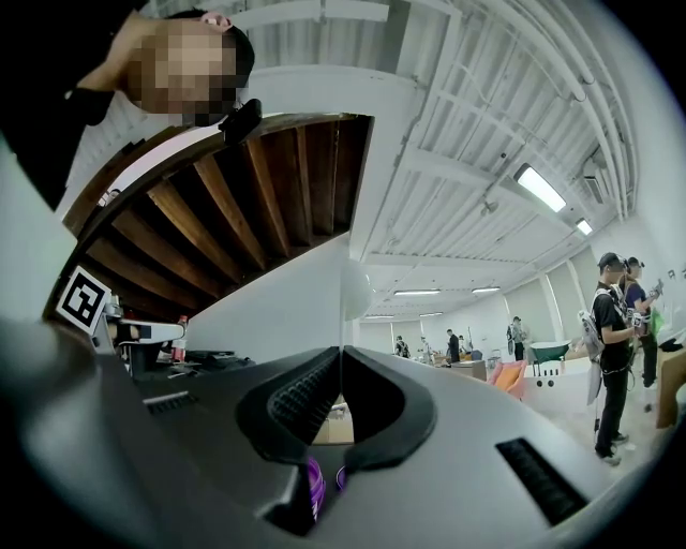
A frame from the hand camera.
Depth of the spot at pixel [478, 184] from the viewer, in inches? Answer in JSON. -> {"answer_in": 43.9}
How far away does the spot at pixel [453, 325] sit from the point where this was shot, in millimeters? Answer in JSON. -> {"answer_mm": 4276}
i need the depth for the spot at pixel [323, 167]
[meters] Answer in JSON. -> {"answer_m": 1.061}
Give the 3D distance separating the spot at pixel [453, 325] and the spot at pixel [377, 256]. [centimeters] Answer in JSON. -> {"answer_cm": 381.3}
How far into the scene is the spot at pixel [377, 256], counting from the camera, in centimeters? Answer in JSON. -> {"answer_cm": 254.4}
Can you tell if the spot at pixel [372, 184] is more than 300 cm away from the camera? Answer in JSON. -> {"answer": false}
